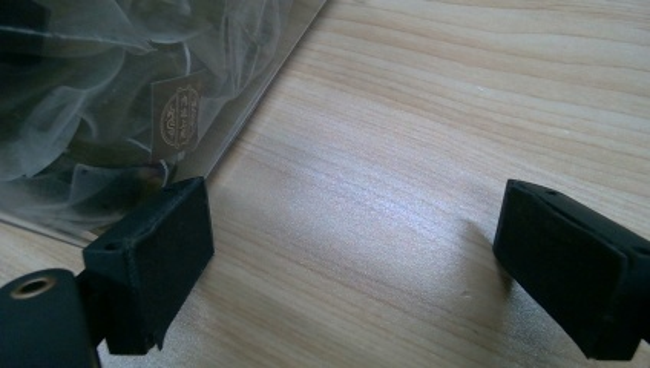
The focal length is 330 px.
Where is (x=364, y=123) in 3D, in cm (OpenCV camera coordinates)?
(1.7, -2.5, 14.1)

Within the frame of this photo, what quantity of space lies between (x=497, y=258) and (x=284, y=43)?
125 millimetres

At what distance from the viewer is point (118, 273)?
6.1 cm

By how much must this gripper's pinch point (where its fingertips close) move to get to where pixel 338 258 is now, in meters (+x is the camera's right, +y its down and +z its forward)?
(-0.004, 0.020, 0.008)

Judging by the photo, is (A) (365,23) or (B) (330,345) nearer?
(B) (330,345)

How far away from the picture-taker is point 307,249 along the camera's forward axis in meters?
0.122

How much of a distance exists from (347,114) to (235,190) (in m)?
0.057

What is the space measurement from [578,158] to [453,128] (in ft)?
0.157

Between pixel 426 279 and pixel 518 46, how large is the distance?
0.380 feet

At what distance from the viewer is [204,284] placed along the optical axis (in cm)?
12.0

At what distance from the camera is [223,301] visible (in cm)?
11.7

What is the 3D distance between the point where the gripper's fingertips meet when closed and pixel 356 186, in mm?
19

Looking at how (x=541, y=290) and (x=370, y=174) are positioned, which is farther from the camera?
(x=370, y=174)

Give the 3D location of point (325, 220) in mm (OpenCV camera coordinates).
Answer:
(1, 14, 126)

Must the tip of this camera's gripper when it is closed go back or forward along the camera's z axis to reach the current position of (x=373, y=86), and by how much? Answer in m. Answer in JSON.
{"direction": "forward", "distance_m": 0.036}

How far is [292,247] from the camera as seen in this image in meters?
0.123

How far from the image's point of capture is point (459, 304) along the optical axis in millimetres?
110

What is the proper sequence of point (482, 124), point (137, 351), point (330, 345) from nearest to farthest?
point (137, 351), point (330, 345), point (482, 124)

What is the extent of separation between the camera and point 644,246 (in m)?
0.061

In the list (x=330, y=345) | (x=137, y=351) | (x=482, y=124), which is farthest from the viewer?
(x=482, y=124)

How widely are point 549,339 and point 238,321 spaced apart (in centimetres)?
9.9

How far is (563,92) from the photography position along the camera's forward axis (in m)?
0.140

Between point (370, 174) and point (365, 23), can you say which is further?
point (365, 23)

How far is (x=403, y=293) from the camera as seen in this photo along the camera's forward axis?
11.3 cm

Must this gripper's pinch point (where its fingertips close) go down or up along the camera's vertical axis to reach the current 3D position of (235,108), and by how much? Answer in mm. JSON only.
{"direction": "up", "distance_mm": 38}

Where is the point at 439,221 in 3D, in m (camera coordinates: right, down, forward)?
(0.042, 0.014, 0.122)

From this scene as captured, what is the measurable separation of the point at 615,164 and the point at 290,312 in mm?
133
